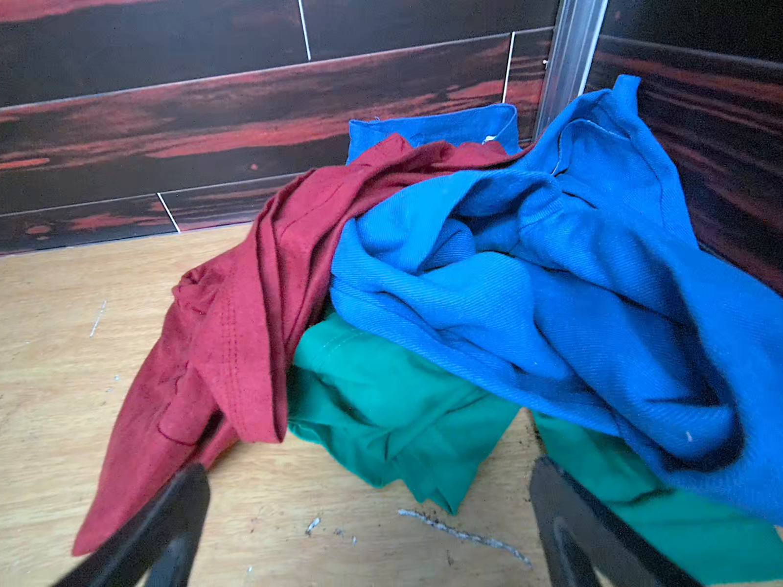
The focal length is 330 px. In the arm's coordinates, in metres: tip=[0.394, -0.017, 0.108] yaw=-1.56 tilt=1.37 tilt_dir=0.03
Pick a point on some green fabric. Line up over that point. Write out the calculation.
Green fabric: at (726, 547)
Going straight down, the gripper lands at: (378, 576)
Error right in the picture ≈ 0.153 m
Error up in the picture ≈ 0.002 m
Picture right, in the arm's axes = (cos(yaw), sin(yaw)) = (cos(-1.56), sin(-1.56)) = (0.011, -1.000)
Picture up, in the arm's axes = (-sin(yaw), cos(yaw)) = (1.000, 0.011)
Move = error right * picture right + error up * picture up = 0.153 * (0.011, -1.000) + 0.002 * (1.000, 0.011) = (0.004, -0.153) m
New position = tip + move = (0.394, -0.017) + (0.004, -0.153) = (0.398, -0.170) m
Distance to move = sqrt(0.004^2 + (-0.153)^2) = 0.153 m
Lined up already (within 0.02 m)? 0.153 >= 0.02, so no
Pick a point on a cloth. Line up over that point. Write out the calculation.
Cloth: at (403, 422)
Going straight down, the gripper lands at: (378, 576)
Error right in the picture ≈ 0.018 m
Error up in the picture ≈ 0.050 m
Picture right, in the arm's axes = (cos(yaw), sin(yaw)) = (cos(-1.56), sin(-1.56)) = (0.011, -1.000)
Picture up, in the arm's axes = (-sin(yaw), cos(yaw)) = (1.000, 0.011)
Move = error right * picture right + error up * picture up = 0.018 * (0.011, -1.000) + 0.050 * (1.000, 0.011) = (0.050, -0.017) m
New position = tip + move = (0.394, -0.017) + (0.050, -0.017) = (0.444, -0.034) m
Distance to move = sqrt(0.050^2 + (-0.017)^2) = 0.053 m
Lined up already (within 0.02 m)? 0.053 >= 0.02, so no
